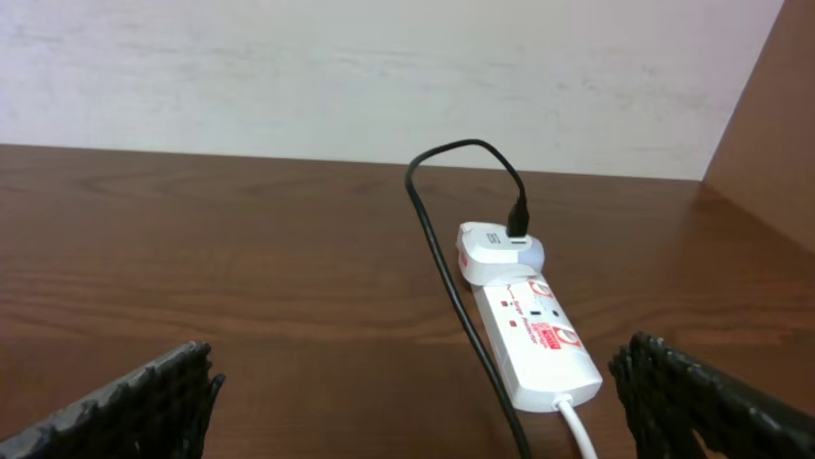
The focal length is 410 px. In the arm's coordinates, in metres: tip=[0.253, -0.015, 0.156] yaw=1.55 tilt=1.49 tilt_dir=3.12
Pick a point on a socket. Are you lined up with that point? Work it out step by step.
Socket: pixel (538, 334)
Spot straight below the gripper: below the image
Gap right in the image ≈ 0.107 m
Gap up in the image ≈ 0.162 m
Image right, in the arm's axes = (cos(yaw), sin(yaw)) = (cos(1.55), sin(1.55)) = (0.021, 1.000)
Image up, in the arm's axes = (-sin(yaw), cos(yaw)) = (-1.000, 0.021)
Move = gap right · image right + gap up · image up = 0.107 · (0.021, 1.000) + 0.162 · (-1.000, 0.021) = (-0.160, 0.110) m
Goal = tip + move = (0.253, -0.015) + (-0.160, 0.110) = (0.093, 0.095) m
Distance to move = √((-0.160)² + 0.110²) = 0.194 m
Lined up (within 0.02 m)? 0.194 ≥ 0.02, so no
